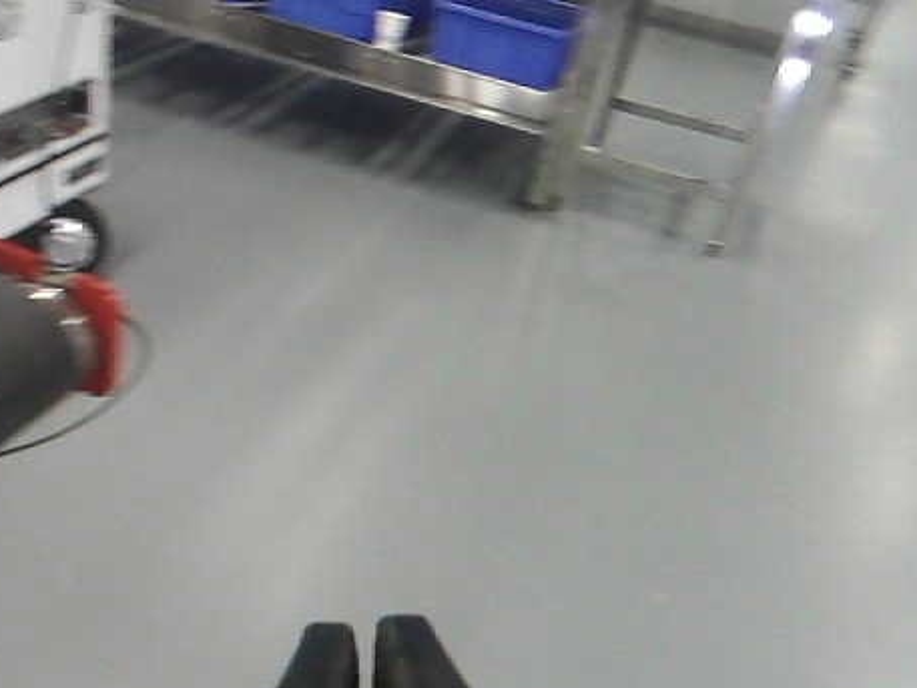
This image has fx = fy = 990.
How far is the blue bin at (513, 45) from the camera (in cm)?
259.0
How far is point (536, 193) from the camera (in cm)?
287.6
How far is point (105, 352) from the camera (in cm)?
73.6
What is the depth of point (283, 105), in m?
3.274
